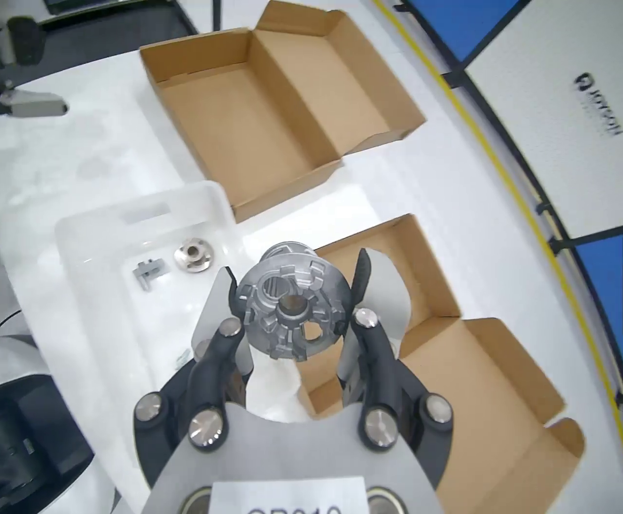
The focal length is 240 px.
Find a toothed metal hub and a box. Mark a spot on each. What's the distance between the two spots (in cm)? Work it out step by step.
Toothed metal hub: pixel (293, 299), depth ≈ 11.3 cm
Box: pixel (269, 106), depth ≈ 46.2 cm
Difference across the image ≈ 33.0 cm
Depth difference = 46.2 - 11.3 = 34.9 cm
Distance = √(difference across the image² + depth difference²) = √(33.0² + 34.9²) = 48.0 cm
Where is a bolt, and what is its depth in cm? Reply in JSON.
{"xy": [381, 429], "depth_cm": 5.5}
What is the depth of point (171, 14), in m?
0.61
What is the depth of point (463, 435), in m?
0.33
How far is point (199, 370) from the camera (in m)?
0.07
